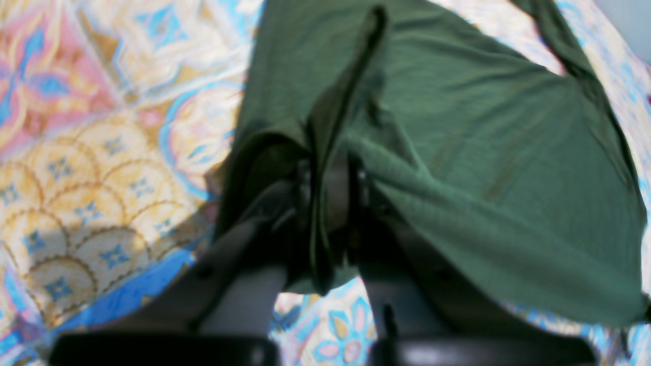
Guess how far the tiled cloth located at 101,152 is from the lens. Use centimeters. Just the number.
16.1
The shirt located at 483,152 — depth? Use centimeters. Just the number.
28.2
From the camera, how far is point 212,153? Use centimeters. Just the number.
18.6
